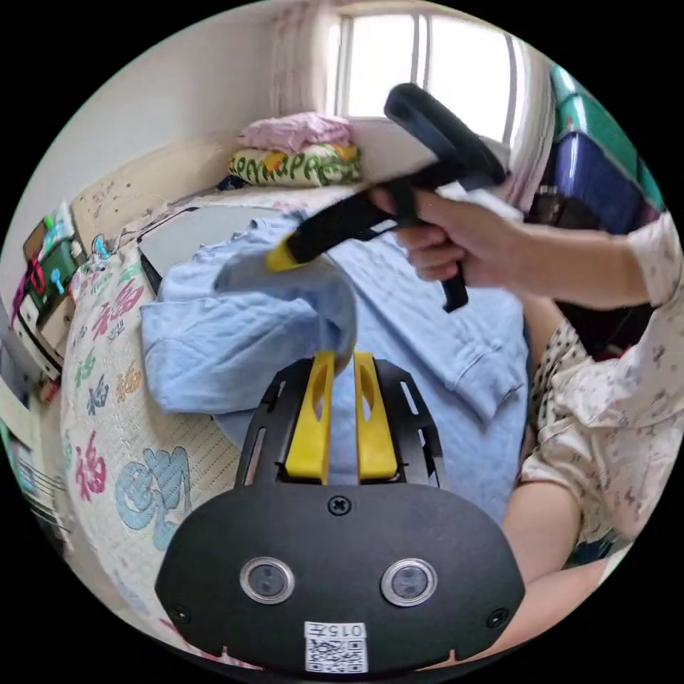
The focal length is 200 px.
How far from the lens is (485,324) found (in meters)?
0.380

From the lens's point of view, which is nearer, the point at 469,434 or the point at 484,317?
the point at 469,434

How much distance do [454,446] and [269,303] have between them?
398 millimetres

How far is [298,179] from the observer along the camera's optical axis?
1199mm

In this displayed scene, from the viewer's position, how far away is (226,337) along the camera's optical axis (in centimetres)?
31.6

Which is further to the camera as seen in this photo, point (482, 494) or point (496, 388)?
point (496, 388)

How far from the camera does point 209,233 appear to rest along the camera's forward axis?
0.625 metres

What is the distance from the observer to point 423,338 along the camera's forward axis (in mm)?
341

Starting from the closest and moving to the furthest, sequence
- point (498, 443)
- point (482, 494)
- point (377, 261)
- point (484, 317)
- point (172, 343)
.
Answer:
point (482, 494)
point (498, 443)
point (172, 343)
point (484, 317)
point (377, 261)

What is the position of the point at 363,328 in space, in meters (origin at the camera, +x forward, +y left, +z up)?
(0.350, -0.034, 0.036)

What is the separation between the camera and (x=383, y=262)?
0.478 m

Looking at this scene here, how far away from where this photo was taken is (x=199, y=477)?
0.195m

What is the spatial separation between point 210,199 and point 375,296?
1891 mm

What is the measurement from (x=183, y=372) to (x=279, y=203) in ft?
3.420

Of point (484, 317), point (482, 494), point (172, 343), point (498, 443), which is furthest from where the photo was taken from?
point (484, 317)

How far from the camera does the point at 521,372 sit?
30.6 centimetres

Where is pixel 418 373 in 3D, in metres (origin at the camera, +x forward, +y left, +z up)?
(0.303, -0.119, -0.039)

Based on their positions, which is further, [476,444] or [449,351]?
[449,351]

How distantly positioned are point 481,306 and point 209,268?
720 mm

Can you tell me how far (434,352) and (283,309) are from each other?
0.285 metres

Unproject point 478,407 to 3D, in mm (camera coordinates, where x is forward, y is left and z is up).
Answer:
(260, -208, -89)

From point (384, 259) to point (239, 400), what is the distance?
46.2 centimetres

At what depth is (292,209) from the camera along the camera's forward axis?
787 millimetres
